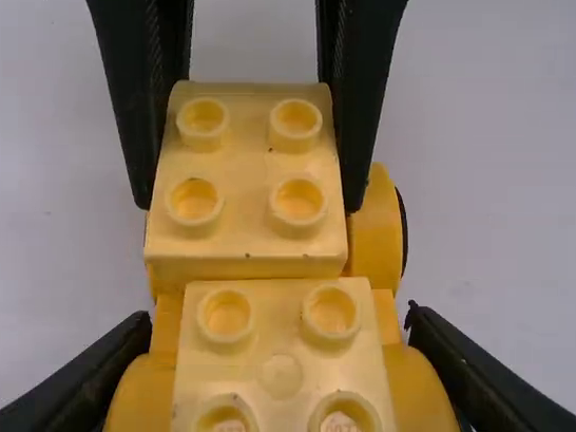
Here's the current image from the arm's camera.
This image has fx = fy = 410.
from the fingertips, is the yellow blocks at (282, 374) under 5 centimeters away yep
